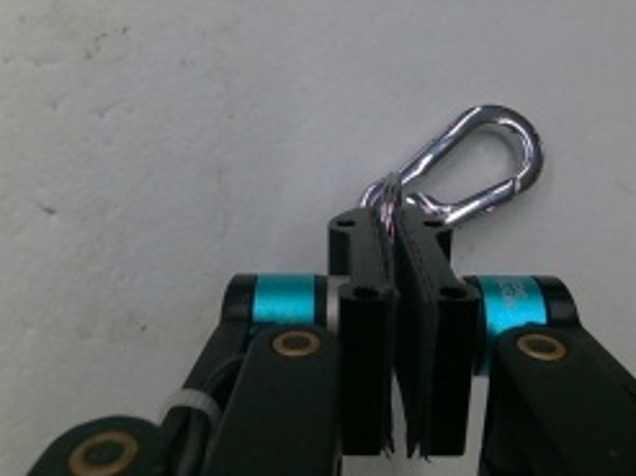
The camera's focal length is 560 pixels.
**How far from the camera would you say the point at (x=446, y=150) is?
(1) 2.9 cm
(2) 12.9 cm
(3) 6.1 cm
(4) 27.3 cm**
(2)

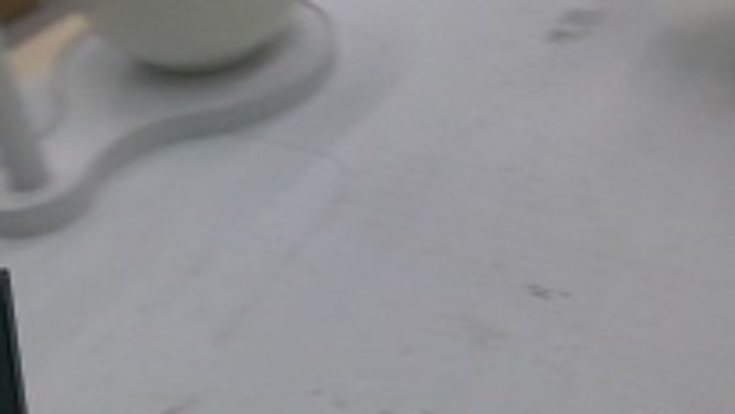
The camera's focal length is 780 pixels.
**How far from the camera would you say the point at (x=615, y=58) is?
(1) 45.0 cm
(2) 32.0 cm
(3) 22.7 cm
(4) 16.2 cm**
(1)

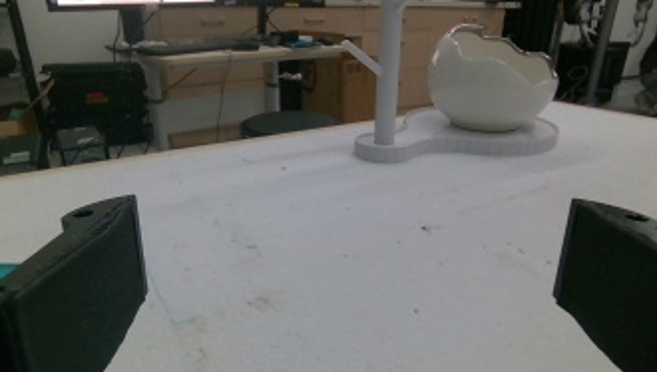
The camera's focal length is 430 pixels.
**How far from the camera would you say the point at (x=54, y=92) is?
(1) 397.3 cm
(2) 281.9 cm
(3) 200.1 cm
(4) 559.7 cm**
(3)

